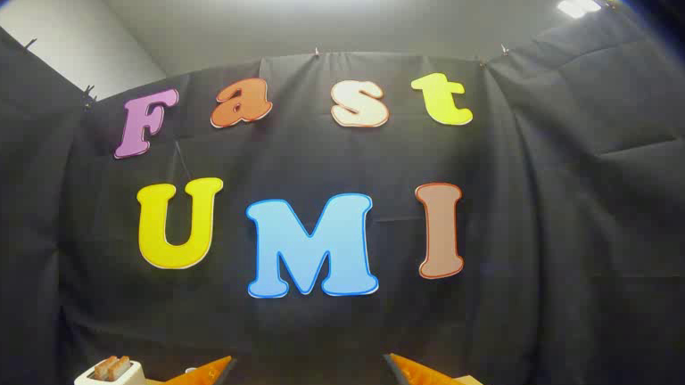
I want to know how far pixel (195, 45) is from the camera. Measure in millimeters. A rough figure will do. Roughly 1699 mm
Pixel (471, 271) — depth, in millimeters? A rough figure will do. Roughly 752 mm
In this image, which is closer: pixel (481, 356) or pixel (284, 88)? Pixel (481, 356)
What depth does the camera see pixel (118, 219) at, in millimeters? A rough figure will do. Roughly 764 mm
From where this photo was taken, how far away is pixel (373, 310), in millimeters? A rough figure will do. Roughly 709 mm
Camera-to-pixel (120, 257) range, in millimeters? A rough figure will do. Roughly 725 mm
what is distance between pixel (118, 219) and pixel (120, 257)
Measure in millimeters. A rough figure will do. Roughly 147 mm
